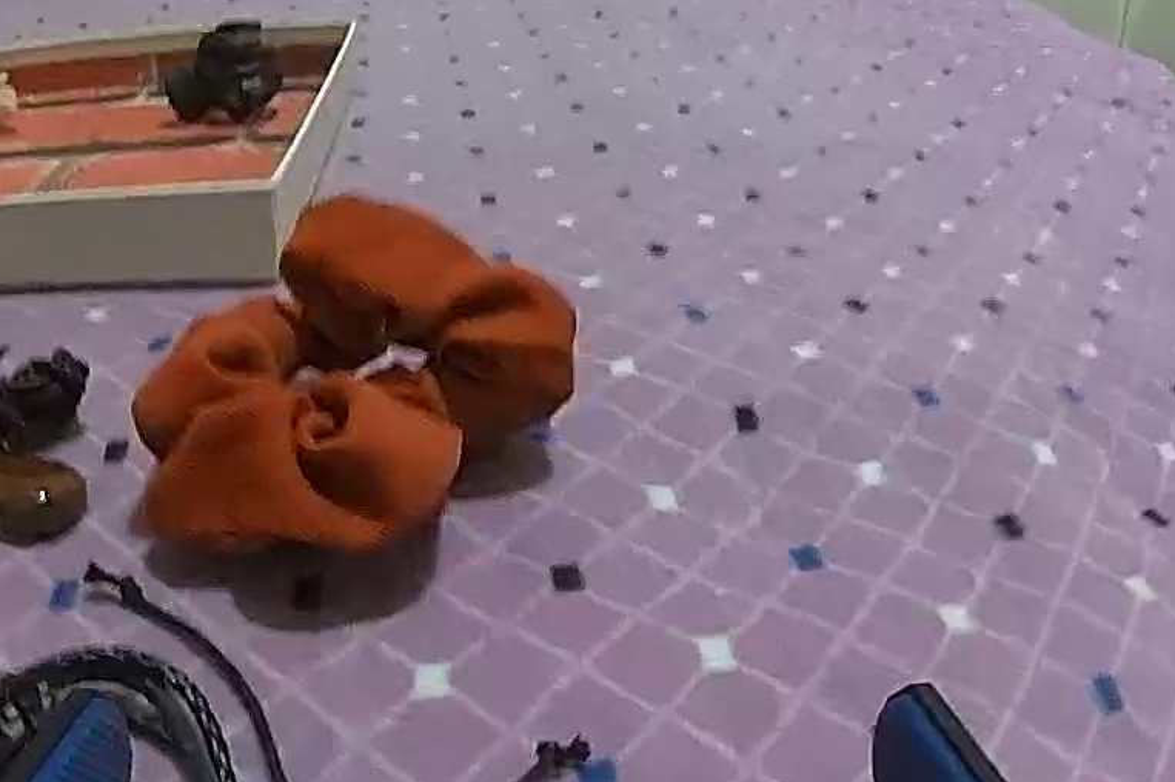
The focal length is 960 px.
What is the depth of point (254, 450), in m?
0.17
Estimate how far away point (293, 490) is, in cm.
16.8
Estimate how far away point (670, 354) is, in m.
0.26
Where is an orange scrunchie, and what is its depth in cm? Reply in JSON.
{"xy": [265, 433], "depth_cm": 17.2}
